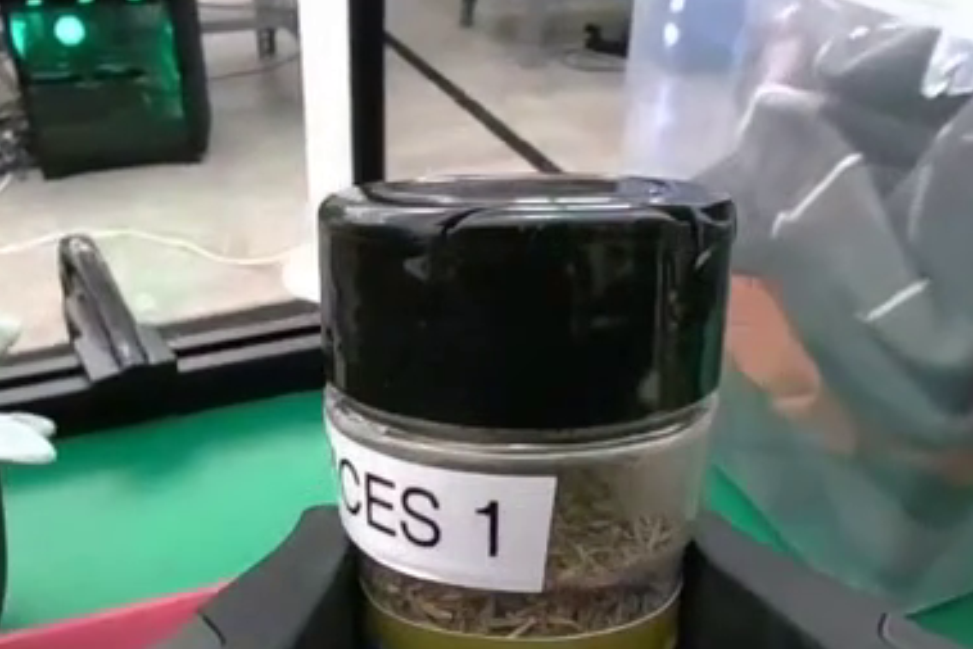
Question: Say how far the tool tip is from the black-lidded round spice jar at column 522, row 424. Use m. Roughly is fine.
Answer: The gap from the gripper tips to the black-lidded round spice jar at column 522, row 424 is around 0.04 meters.

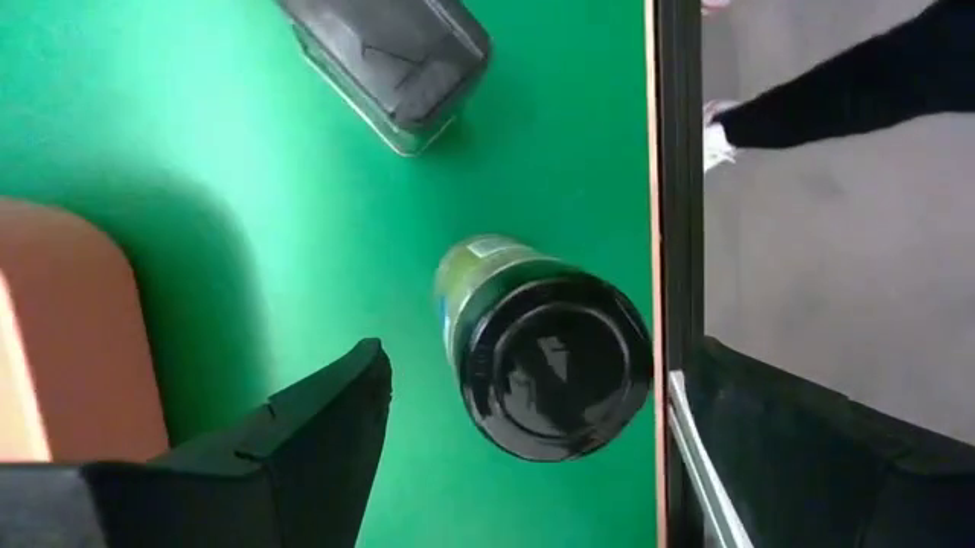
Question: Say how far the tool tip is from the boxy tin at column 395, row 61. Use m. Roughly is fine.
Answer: The gap from the gripper tips to the boxy tin at column 395, row 61 is around 0.07 meters.

